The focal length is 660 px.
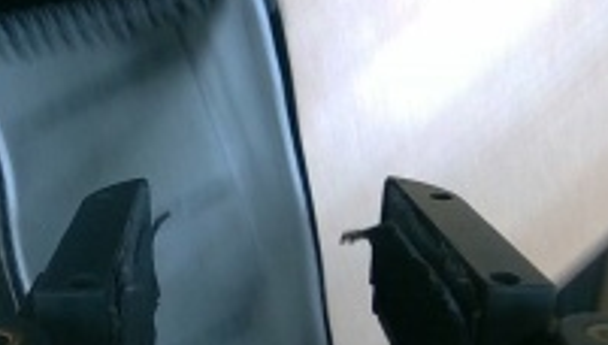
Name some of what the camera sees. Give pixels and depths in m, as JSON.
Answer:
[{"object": "grey insole", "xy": [201, 337], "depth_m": 0.156}]

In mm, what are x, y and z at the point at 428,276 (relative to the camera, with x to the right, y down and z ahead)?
(17, 14, 92)

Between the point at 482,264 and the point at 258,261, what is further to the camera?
the point at 258,261

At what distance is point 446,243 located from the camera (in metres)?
0.089

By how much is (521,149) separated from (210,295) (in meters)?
0.089

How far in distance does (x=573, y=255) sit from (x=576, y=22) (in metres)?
0.062

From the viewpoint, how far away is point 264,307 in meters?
0.158

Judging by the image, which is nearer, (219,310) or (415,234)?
(415,234)

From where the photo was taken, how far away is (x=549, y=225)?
0.187 metres

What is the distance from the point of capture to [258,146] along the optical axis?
15.2 cm

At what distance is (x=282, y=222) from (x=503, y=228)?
0.208 ft

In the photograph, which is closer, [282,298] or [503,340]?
[503,340]

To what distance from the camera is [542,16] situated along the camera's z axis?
0.175 m

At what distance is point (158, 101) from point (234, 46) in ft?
0.066

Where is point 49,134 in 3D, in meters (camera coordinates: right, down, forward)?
(-0.053, -0.008, 0.134)

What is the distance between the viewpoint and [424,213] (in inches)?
3.80

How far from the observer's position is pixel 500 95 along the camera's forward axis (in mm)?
176

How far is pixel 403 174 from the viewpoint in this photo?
0.171 m
